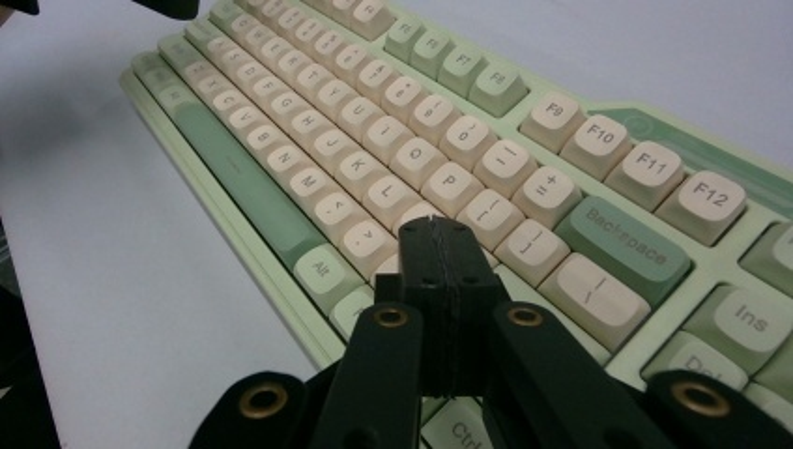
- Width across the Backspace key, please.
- Approx. 2 centimeters.
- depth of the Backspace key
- Approx. 12 centimeters.
